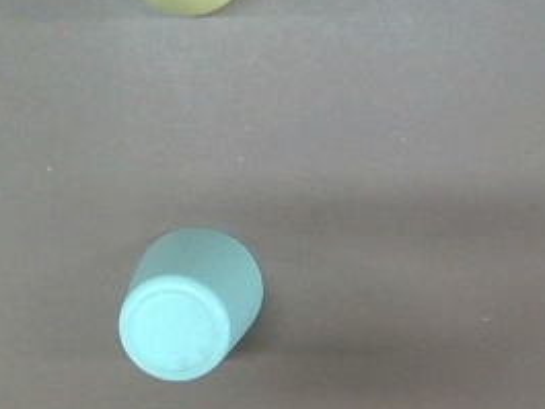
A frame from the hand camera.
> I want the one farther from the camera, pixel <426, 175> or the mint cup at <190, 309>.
Pixel <426, 175>.
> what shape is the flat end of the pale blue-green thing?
round, like a circle
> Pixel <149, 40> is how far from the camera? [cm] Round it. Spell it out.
Forty-six centimetres.
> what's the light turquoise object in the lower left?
a cup, upside down
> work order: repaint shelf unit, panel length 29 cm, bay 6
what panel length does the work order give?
29 cm
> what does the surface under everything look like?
it's a plain, flat, greyish-brown surface with a few tiny light specks.
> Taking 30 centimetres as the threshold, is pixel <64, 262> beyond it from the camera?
Yes.
